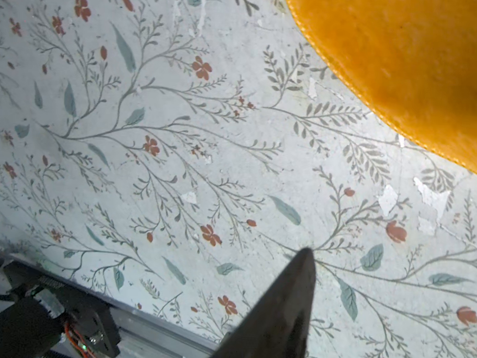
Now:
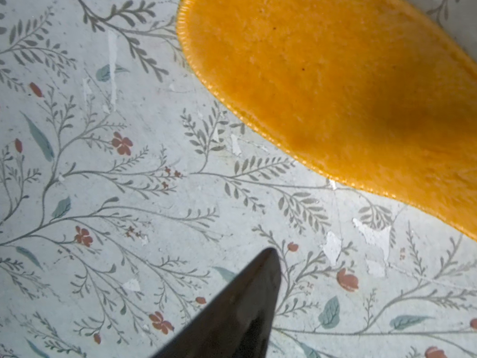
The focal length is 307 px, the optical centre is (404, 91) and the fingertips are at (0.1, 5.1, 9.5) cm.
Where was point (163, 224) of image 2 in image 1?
[228, 149]
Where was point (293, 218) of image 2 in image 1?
[355, 166]
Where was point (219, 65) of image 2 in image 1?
[317, 9]
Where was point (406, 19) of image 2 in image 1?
out of view
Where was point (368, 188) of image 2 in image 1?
[439, 152]
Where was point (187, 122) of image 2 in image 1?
[269, 58]
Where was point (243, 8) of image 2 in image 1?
out of view
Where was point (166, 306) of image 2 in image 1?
[218, 222]
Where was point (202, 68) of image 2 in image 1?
[299, 9]
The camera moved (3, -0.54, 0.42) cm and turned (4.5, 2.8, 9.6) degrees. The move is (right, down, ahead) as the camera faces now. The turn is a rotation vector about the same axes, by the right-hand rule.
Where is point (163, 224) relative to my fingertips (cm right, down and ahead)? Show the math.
Same point in image 1: (228, 149)
Lens distortion: small
With the camera's turn undone = (228, 149) rotated by (-4.5, -2.8, -9.6) degrees = (218, 208)
Shift in x = 218 − 163 = 55 px
Pixels from centre = 218 − 404 = -186 px
Depth = (focal length × move right − pixels from centre × move ahead) / shift = (307 × 3 − (-186) × 0.42) / 55 = (921 − (-78.12)) / 55 = 999.12 / 55 = 18.2 cm
Right of the camera ≈ -14.3 cm
Down from the camera ≈ 7.4 cm
Offset = (right, down, depth) − fingertips = (-14.3, 7.4, 18.2) − (0.1, 5.1, 9.5) = (-14.4, 2.3, 8.7) cm
Between the fingers? no
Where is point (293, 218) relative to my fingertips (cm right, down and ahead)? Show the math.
Same point in image 1: (355, 166)
Lens distortion: small
With the camera's turn undone = (355, 166) rotated by (-4.5, -2.8, -9.6) degrees = (354, 201)
Shift in x = 354 − 293 = 61 px
Pixels from centre = 354 − 404 = -50 px
Depth = (focal length × move right − pixels from centre × move ahead) / shift = (307 × 3 − (-50) × 0.42) / 61 = (921 − (-21)) / 61 = 942 / 61 = 15.4 cm
Right of the camera ≈ -5.6 cm
Down from the camera ≈ 5.9 cm
Offset = (right, down, depth) − fingertips = (-5.6, 5.9, 15.4) − (0.1, 5.1, 9.5) = (-5.7, 0.8, 5.9) cm
Between the fingers? no
